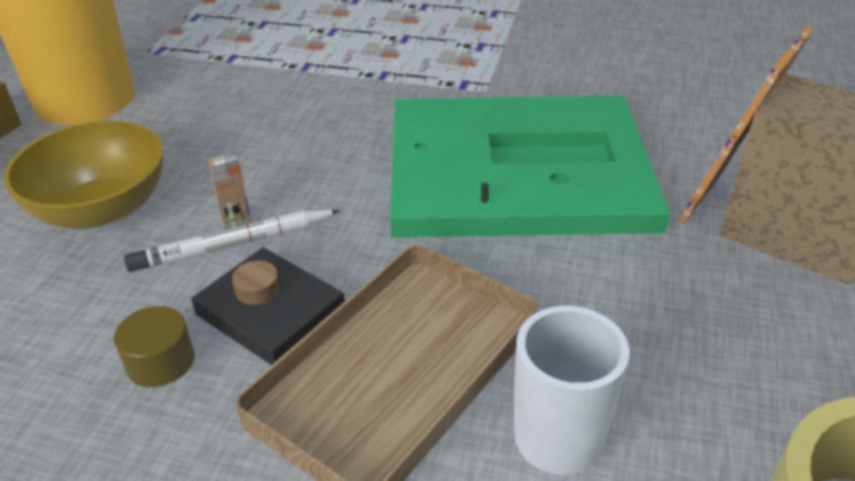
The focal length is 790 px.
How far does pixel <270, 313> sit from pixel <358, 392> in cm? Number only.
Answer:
6.7
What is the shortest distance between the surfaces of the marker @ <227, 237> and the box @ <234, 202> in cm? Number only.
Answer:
0.9
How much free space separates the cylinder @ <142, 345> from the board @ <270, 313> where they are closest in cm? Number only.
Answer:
1.6
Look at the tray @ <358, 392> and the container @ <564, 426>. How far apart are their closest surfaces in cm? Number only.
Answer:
2.3
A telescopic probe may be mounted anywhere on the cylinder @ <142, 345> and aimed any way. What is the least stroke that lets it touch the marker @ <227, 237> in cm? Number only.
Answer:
5.7
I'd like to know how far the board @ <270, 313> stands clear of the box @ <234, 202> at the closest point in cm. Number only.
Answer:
4.0
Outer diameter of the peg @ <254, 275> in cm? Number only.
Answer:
2.4
